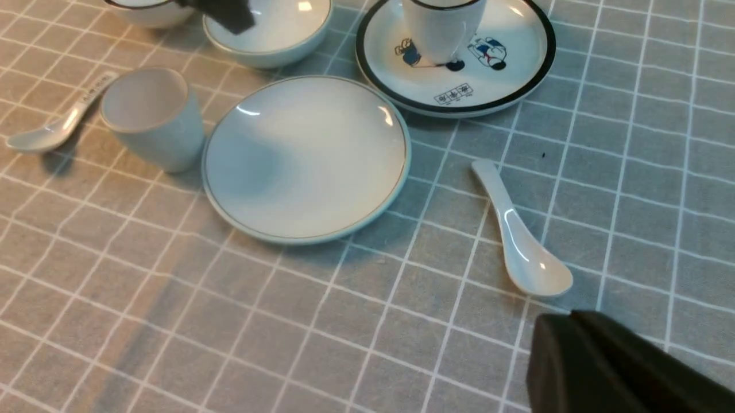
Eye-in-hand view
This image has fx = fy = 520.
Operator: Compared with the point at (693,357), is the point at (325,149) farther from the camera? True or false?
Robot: true
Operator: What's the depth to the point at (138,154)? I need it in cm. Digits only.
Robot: 43.6
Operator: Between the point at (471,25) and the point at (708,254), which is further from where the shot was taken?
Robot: point at (471,25)
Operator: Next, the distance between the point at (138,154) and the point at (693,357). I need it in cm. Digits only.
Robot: 45.1
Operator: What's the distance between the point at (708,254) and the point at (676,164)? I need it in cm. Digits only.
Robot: 8.6
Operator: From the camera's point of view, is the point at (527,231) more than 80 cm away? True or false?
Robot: false
